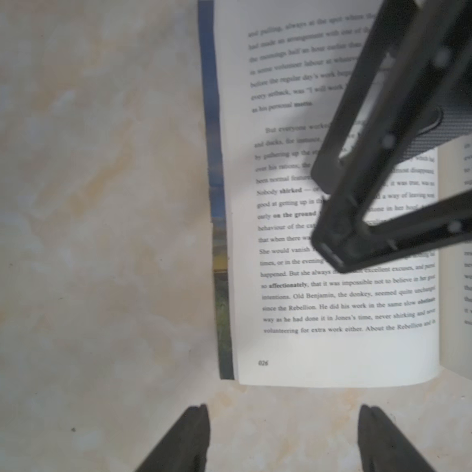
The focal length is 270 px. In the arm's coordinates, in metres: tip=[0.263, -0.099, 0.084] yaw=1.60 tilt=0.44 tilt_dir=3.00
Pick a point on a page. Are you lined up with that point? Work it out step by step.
Page: pixel (327, 328)
Where the gripper would land: (260, 334)
Gap right in the picture ≈ 0.039 m
Gap up in the picture ≈ 0.003 m
Picture right, in the arm's axes = (cos(yaw), sin(yaw)) = (cos(1.60), sin(1.60)) = (-0.029, 1.000)
Picture up, in the arm's axes = (-sin(yaw), cos(yaw)) = (-1.000, -0.029)
Move = gap right × picture right + gap up × picture up = 0.039 × (-0.029, 1.000) + 0.003 × (-1.000, -0.029) = (-0.004, 0.039) m
Goal = tip + move = (0.263, -0.099) + (-0.004, 0.039) = (0.259, -0.060) m
Distance to move = √((-0.004)² + 0.039²) = 0.039 m
Lined up (within 0.02 m)? 0.039 ≥ 0.02, so no
